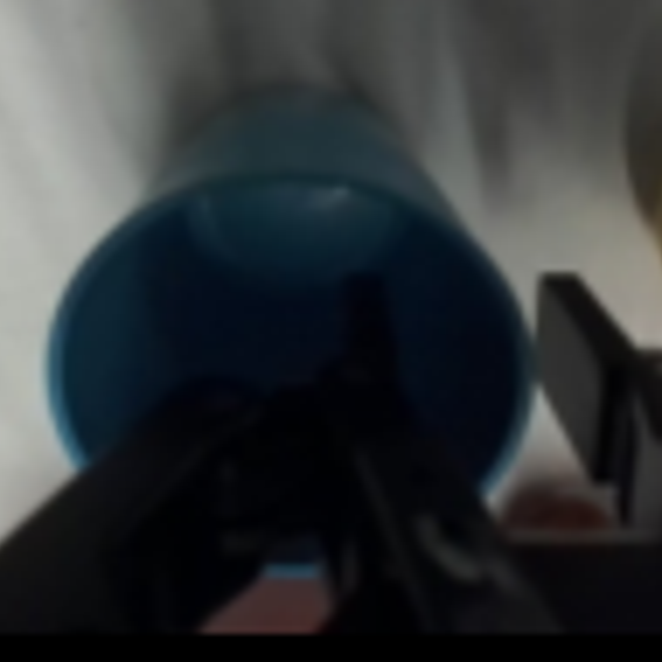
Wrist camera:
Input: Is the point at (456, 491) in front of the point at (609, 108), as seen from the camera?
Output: yes
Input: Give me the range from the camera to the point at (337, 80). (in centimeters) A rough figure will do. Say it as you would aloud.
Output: nineteen centimetres
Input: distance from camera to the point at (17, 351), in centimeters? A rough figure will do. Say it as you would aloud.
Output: twenty-three centimetres
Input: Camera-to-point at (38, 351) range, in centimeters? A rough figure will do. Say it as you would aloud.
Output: twenty-three centimetres
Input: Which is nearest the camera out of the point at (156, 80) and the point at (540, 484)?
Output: the point at (156, 80)
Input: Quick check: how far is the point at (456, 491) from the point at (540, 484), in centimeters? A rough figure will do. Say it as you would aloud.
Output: sixteen centimetres
